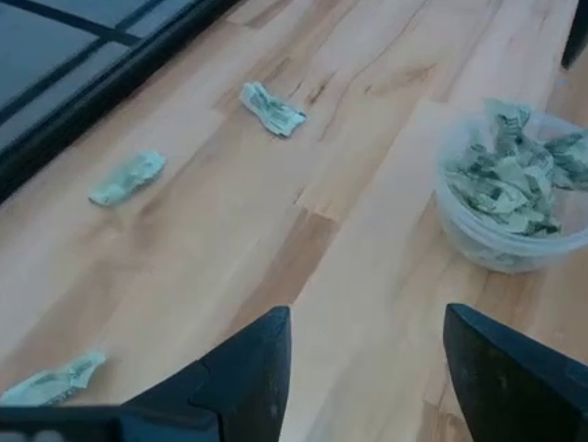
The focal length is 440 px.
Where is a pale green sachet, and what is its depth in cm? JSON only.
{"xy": [141, 169], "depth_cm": 31.9}
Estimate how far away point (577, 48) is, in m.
0.218
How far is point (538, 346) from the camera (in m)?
0.080
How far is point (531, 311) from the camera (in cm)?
26.1
